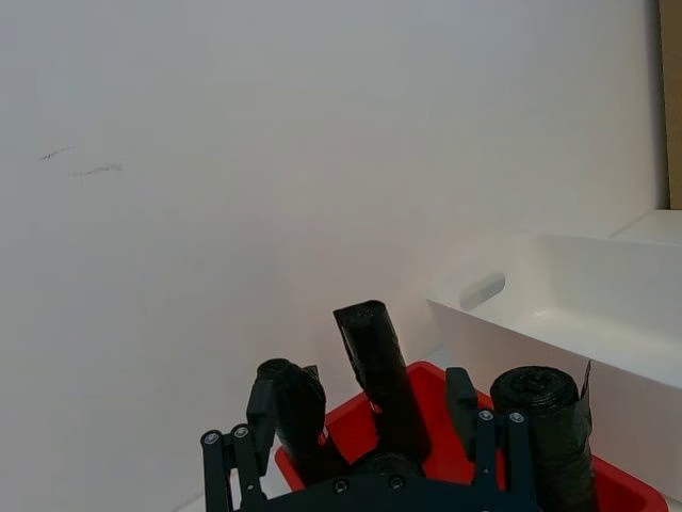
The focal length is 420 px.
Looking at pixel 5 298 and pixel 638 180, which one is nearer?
pixel 5 298

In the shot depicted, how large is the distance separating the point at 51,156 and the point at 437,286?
446mm

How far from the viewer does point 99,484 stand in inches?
15.30

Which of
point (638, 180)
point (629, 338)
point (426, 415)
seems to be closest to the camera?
point (426, 415)

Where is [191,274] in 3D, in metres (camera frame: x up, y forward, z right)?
(-0.025, 0.415, -0.150)

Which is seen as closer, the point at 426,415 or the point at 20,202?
the point at 20,202

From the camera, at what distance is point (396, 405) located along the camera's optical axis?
0.372 metres

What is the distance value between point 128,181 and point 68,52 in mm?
115

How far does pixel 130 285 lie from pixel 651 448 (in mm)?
451

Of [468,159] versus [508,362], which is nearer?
[508,362]

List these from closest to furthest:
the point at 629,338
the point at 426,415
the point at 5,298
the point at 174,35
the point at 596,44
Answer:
the point at 5,298
the point at 174,35
the point at 426,415
the point at 629,338
the point at 596,44

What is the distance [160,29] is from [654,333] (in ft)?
1.955

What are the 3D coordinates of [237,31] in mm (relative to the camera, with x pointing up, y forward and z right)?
(216, 413, -105)

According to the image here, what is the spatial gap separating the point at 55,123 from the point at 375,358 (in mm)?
338

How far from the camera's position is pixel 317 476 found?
345 millimetres

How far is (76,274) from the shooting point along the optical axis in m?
0.369

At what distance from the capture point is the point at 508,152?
1.974 feet

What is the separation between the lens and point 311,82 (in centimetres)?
45.5

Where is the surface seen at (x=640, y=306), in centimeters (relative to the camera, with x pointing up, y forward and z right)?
(-6.3, 46.1, 33.1)

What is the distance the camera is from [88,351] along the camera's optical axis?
37.7 centimetres

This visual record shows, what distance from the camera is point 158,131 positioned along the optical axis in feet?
1.281

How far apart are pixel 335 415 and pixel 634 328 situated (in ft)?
1.167

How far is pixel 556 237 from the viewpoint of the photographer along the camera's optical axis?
52.1cm
